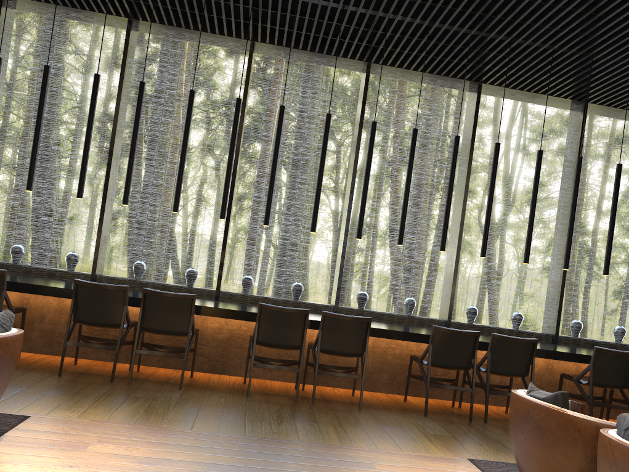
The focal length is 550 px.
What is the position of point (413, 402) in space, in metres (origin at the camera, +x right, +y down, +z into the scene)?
(1.00, 1.68, 5.40)

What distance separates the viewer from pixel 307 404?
471 cm

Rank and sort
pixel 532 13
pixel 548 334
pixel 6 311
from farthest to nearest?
pixel 548 334, pixel 532 13, pixel 6 311

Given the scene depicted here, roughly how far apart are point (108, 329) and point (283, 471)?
3.06 m

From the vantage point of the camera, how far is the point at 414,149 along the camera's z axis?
590 centimetres

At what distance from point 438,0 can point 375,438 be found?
417cm

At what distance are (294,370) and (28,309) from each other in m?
2.72

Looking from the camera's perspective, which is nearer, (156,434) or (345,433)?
(156,434)

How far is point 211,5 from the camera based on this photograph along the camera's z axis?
6.68m

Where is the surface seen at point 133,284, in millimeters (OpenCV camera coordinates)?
(-2227, 604, 6683)

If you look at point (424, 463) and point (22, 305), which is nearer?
point (424, 463)

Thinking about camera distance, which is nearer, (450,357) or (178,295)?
(178,295)

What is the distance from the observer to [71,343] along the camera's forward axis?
4601mm

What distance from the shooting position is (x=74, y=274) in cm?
660

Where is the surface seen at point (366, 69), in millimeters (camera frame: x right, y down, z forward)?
(670, -2126, 7120)

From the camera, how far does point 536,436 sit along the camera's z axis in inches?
115

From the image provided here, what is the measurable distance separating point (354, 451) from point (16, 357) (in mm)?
2121

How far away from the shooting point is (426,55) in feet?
22.4

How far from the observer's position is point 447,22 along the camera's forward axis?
19.1 feet

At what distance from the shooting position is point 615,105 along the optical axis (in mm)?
7458

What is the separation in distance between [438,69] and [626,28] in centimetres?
214

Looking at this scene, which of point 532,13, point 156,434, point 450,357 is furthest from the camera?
point 532,13

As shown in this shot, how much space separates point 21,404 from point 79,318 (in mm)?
1166
